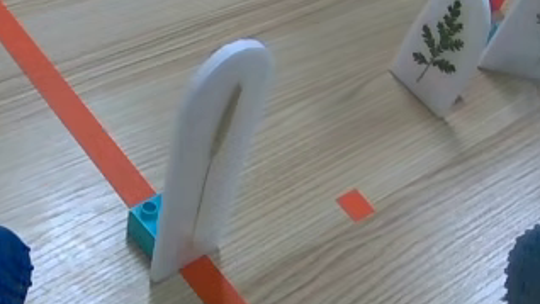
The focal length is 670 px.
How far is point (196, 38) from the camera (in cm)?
48.8
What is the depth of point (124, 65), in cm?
45.6
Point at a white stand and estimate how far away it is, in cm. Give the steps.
Position in the image: (435, 65)
Endpoints: (412, 24), (478, 60)
Apparent size = √((478 - 412)² + (60 - 24)²) = 75 px
Physical size ≈ 5.4 cm
Distance = focal length · physical size / apparent size = 670 · 5.4 / 75 = 48.2 cm
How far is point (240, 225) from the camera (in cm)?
39.4
